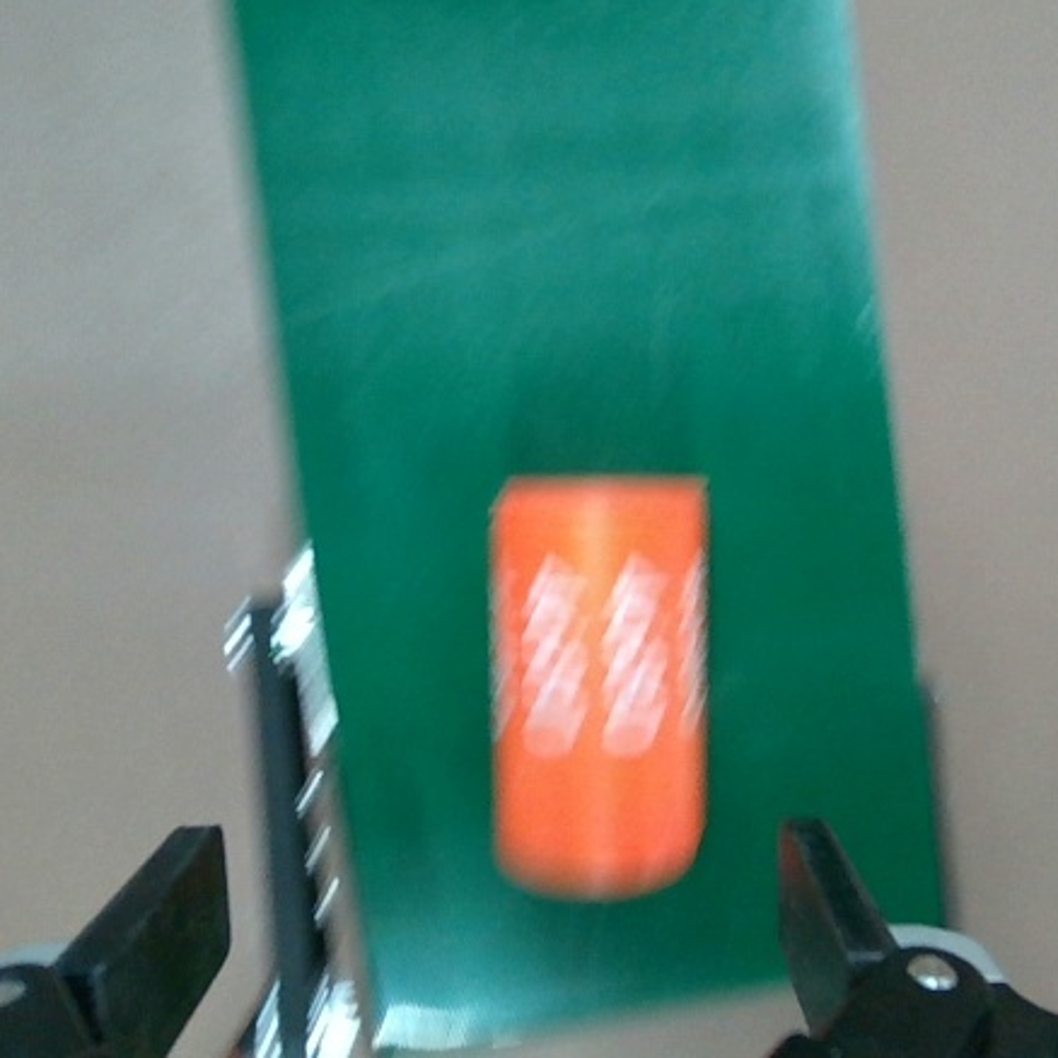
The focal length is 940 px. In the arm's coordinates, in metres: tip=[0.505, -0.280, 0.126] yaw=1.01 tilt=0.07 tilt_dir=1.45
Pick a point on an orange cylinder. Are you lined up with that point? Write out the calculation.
Orange cylinder: at (600, 684)
Spot straight below the gripper: (509, 760)
Error right in the picture ≈ 0.020 m
Error up in the picture ≈ 0.019 m
Picture right, in the arm's axes = (cos(yaw), sin(yaw)) = (cos(1.01), sin(1.01)) = (0.532, 0.847)
Picture up, in the arm's axes = (-sin(yaw), cos(yaw)) = (-0.847, 0.532)
Move = error right × picture right + error up × picture up = 0.020 × (0.532, 0.847) + 0.019 × (-0.847, 0.532) = (-0.005, 0.027) m
Target = tip + move = (0.505, -0.280) + (-0.005, 0.027) = (0.500, -0.253) m
Length of the move = √((-0.005)² + 0.027²) = 0.027 m
Lined up (within 0.02 m)? 0.027 ≥ 0.02, so no
